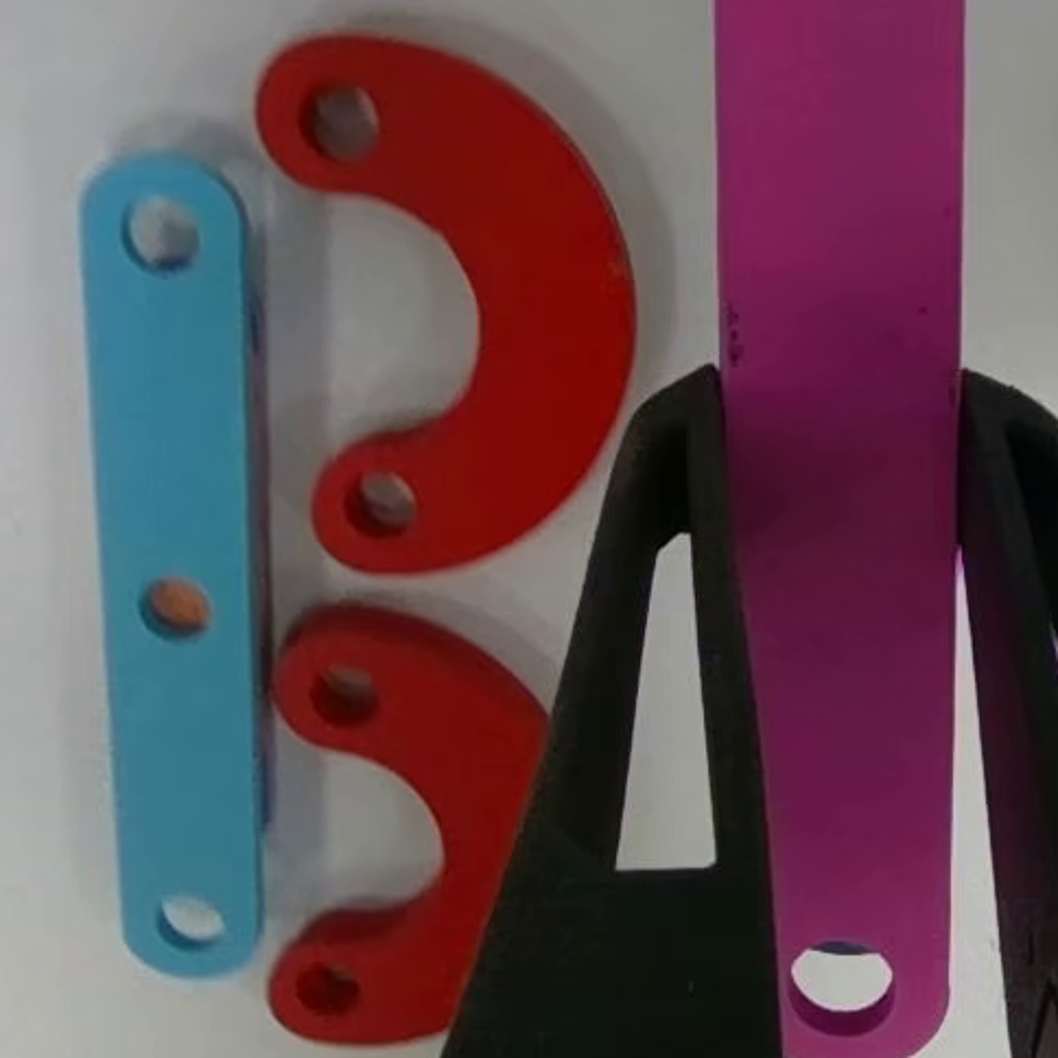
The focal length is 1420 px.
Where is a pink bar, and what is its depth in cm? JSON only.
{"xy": [842, 143], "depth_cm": 11.8}
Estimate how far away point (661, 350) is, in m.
0.192
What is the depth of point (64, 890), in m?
0.217
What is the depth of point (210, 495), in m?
0.186
